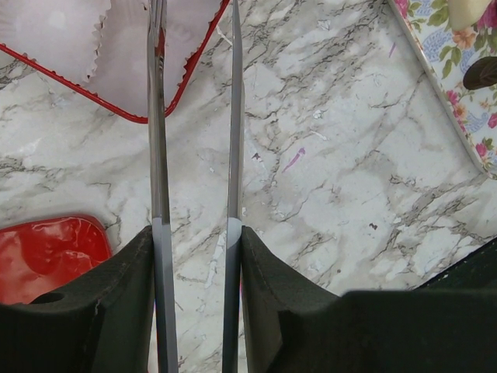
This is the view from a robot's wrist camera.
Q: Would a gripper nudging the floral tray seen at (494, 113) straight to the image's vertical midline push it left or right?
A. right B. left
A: B.
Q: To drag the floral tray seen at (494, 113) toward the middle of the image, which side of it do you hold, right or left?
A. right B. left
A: B.
